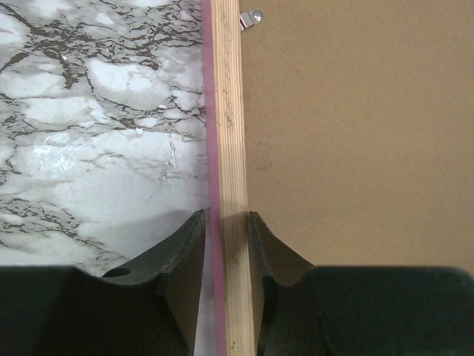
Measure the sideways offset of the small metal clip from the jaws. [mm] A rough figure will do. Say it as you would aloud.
twelve millimetres right

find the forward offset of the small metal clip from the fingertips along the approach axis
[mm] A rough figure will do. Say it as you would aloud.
ninety-six millimetres

